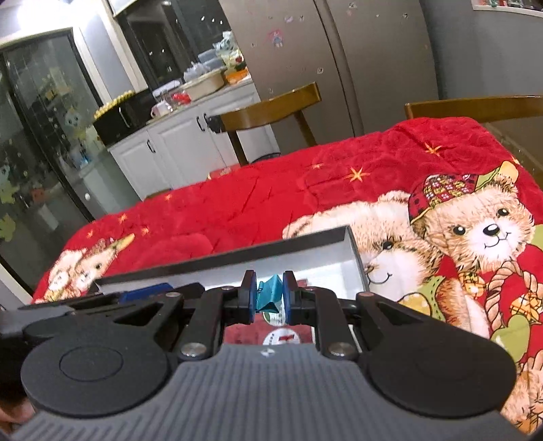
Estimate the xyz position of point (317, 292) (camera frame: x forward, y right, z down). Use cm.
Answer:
(9.4, 1.9, 3.0)

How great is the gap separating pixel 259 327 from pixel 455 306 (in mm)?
156

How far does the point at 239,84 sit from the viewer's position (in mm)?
1437

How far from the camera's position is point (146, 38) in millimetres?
1585

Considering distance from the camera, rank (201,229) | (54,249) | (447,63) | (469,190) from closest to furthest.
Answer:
(469,190) → (201,229) → (447,63) → (54,249)

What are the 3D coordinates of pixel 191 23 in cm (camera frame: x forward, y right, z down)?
(150.2, -60.7, -151.8)

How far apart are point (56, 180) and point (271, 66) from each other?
166.6cm

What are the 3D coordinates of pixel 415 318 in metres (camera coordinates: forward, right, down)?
(0.065, 0.046, 0.033)

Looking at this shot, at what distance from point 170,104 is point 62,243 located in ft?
4.26

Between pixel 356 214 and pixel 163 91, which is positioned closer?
pixel 356 214

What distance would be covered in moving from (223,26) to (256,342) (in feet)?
6.73

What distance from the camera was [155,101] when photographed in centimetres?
177.6

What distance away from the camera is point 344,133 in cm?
119.2

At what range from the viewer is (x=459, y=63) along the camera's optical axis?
2.452ft

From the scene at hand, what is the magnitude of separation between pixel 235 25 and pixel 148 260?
1.08m

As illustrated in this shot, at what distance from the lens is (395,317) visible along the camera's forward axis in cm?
7.2

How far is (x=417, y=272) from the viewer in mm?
177

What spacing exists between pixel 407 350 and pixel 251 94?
5.282ft

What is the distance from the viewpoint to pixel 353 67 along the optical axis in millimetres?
980

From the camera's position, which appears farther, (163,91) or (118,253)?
(163,91)

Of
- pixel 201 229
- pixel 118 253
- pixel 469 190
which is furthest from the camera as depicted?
pixel 118 253

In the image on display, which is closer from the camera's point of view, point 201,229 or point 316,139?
point 201,229

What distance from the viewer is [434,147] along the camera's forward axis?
0.28 metres
